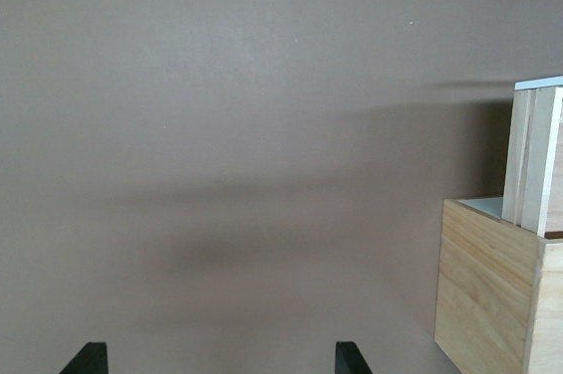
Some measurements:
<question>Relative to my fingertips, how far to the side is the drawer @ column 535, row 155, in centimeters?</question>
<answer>Right: 33.8 centimeters</answer>
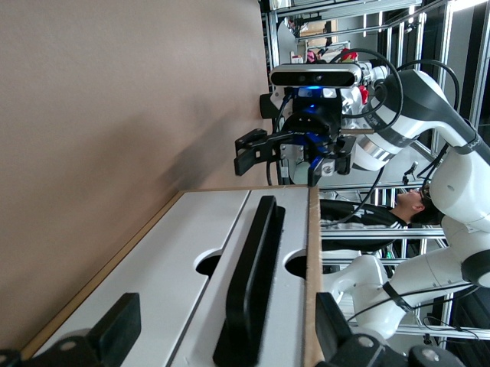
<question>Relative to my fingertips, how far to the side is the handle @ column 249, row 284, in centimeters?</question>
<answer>Right: 1.2 centimeters</answer>
